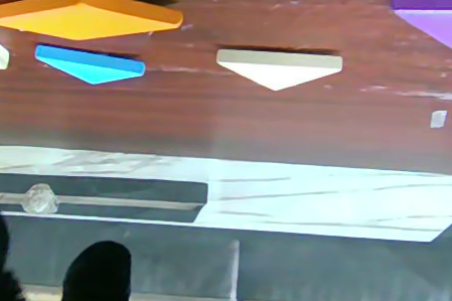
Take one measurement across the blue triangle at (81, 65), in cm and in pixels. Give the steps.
Physical span ≈ 6.1 cm
Edges: (38, 59), (139, 75)
Span in pixels = √((139 − 38)² + (75 − 59)²) = 102 px
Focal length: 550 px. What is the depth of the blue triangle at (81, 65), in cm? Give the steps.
Depth = focal length × physical span / span in pixels = 550 × 6.1 / 102 = 32.9 cm
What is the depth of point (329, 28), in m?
0.26
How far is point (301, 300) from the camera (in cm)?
61.3
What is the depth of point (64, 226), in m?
0.69
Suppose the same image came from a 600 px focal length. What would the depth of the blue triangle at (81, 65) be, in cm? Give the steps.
Depth = focal length × physical span / span in pixels = 600 × 6.1 / 102 = 35.9 cm
